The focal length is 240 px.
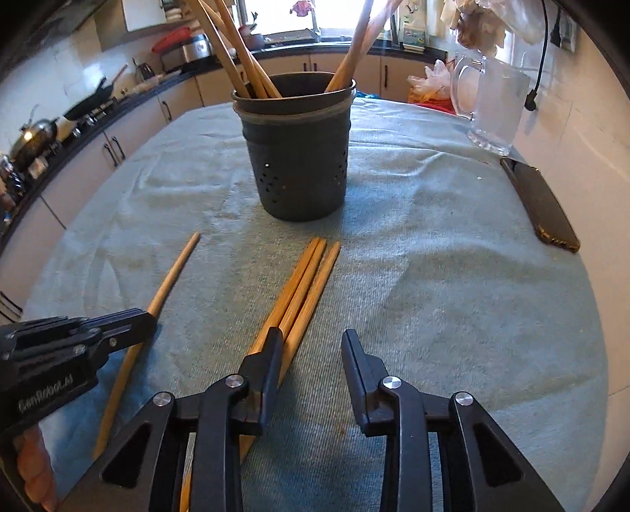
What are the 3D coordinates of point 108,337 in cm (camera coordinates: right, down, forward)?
(-11.8, 4.4, 9.5)

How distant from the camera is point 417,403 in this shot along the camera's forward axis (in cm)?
6.4

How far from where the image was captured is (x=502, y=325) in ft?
0.414

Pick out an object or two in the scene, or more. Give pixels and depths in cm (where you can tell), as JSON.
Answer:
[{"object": "dark pot", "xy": [297, 157], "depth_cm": 14.4}, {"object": "phone", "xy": [541, 205]}, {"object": "glass jug", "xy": [493, 106]}]

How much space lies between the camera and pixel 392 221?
7.33 inches

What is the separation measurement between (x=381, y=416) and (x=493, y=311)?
0.409ft

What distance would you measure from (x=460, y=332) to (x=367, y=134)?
260 mm

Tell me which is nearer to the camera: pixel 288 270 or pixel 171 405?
pixel 171 405

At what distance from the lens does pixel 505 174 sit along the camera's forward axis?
0.239m

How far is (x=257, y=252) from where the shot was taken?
0.570ft

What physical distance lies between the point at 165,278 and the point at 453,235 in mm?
232

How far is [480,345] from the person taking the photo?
120 mm

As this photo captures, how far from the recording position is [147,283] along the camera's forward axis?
0.531 feet

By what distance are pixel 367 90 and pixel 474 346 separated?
1355 millimetres

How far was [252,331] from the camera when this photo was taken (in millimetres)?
137

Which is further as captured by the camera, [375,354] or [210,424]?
[375,354]

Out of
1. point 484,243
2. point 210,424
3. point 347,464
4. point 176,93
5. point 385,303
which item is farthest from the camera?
point 176,93

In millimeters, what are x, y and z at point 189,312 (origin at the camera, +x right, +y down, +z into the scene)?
(-85, 37, 146)
